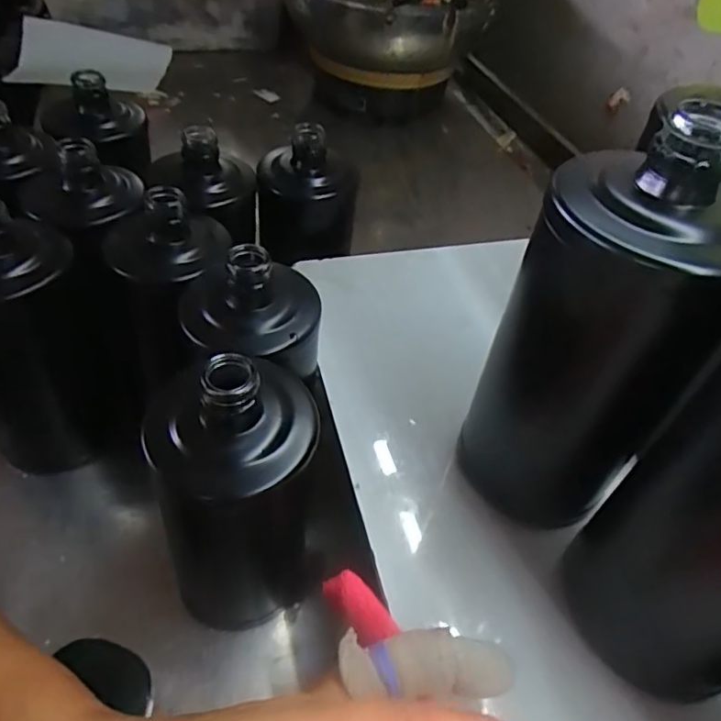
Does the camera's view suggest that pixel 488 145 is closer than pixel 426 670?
No

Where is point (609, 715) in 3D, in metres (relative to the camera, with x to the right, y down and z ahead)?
(0.104, 0.149, 0.246)

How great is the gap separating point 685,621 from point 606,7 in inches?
27.59

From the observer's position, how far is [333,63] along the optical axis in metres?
0.814

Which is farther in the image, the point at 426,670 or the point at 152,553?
the point at 152,553

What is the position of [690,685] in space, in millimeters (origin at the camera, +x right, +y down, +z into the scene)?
(138, 135, 245)

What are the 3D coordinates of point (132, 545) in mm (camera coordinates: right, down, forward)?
(-155, 125, 385)

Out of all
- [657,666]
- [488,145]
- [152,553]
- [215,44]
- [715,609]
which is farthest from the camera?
[215,44]

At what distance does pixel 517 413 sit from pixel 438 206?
18.84 inches

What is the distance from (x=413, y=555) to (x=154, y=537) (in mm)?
202

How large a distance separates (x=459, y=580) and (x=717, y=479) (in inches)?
5.08

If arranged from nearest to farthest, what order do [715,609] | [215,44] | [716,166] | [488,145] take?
1. [716,166]
2. [715,609]
3. [488,145]
4. [215,44]

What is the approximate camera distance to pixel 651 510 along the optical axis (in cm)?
21.9

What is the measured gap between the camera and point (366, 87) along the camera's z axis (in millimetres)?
797

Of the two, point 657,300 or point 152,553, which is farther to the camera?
point 152,553

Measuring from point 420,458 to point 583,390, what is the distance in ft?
0.366

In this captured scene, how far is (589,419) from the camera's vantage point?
0.825 ft

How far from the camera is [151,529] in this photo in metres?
0.393

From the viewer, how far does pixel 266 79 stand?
0.873 metres

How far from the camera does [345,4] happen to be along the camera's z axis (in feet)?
2.215

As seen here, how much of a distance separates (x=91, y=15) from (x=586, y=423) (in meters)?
1.016

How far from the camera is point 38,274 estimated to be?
319mm

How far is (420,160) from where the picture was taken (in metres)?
0.846
